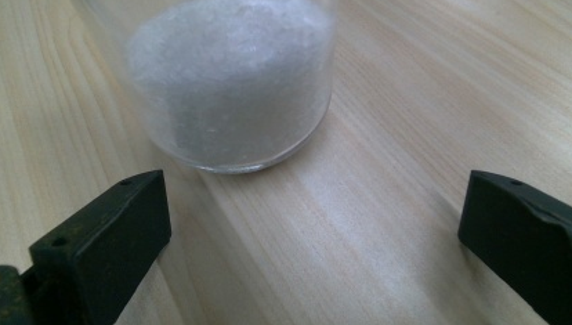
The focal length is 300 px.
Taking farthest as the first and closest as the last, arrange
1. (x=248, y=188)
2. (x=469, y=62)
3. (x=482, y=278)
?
1. (x=469, y=62)
2. (x=248, y=188)
3. (x=482, y=278)

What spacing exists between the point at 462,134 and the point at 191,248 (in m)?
0.132

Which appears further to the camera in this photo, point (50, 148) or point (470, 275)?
point (50, 148)

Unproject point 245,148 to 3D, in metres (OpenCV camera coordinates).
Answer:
(-0.016, -0.005, 0.118)

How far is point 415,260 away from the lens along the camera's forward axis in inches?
4.54

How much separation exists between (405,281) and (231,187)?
0.078 metres

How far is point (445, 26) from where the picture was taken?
0.576 feet

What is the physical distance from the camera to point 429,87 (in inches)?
6.11

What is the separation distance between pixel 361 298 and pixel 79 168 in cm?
13.5

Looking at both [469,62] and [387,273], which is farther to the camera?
[469,62]

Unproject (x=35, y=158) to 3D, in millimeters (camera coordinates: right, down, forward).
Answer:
(-119, -2, 142)

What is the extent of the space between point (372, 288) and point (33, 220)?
143 mm

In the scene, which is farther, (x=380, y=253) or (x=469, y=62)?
(x=469, y=62)

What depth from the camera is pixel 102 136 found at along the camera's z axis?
14.6 centimetres

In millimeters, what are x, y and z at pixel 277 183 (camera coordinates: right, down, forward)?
(-4, 9, 131)

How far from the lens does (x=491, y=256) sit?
8.0cm

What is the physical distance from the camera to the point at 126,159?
0.458ft

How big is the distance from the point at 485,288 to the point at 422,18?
0.152 meters

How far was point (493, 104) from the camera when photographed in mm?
148

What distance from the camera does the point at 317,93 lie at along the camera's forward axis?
0.388 feet

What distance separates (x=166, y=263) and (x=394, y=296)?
3.42 inches

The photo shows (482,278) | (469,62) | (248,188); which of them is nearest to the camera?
(482,278)

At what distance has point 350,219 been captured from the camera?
12.4 centimetres
